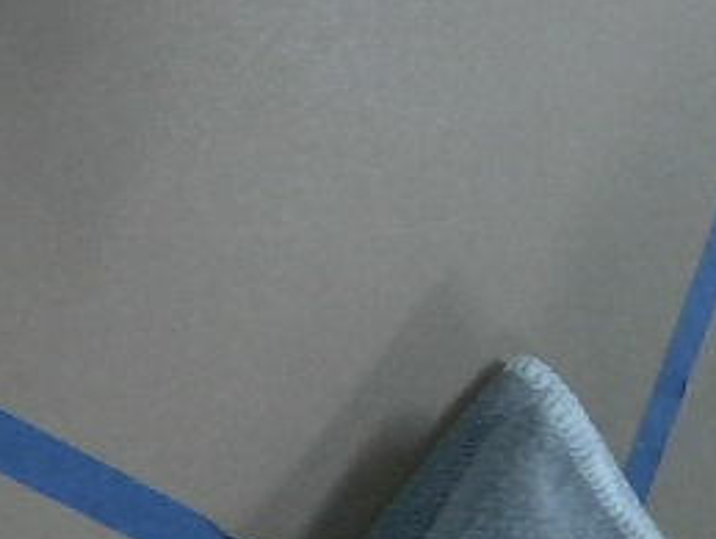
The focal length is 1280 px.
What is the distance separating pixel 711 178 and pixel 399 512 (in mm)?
121

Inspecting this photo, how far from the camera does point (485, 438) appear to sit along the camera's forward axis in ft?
0.930

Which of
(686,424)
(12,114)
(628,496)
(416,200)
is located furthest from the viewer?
(686,424)

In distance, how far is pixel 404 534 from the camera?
27.2cm

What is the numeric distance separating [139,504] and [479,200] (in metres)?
0.102

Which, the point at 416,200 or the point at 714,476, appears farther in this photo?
the point at 714,476

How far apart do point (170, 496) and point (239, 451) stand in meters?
0.017

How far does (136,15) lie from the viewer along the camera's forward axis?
0.243m

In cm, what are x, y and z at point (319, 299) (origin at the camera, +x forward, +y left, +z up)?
(26.7, 0.8, -0.6)

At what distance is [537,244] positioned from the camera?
0.299 m

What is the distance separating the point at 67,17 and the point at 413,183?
0.085m

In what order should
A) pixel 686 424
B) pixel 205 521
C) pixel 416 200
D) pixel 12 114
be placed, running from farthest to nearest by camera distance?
pixel 686 424, pixel 416 200, pixel 205 521, pixel 12 114

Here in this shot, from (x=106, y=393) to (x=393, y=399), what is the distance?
66 mm

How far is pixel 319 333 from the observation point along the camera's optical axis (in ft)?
0.877

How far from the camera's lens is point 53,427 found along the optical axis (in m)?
0.235

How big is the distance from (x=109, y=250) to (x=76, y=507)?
49 mm

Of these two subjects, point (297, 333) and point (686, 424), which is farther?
point (686, 424)

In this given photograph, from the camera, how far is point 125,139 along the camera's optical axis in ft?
0.795

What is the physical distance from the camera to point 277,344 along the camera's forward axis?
0.262 meters

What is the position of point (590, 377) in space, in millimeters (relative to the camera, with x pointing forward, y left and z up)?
(309, -54, -25)

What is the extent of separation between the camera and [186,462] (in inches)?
9.87

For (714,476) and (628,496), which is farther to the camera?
(714,476)

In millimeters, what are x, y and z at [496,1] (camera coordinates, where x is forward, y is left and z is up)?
(291, -31, 60)
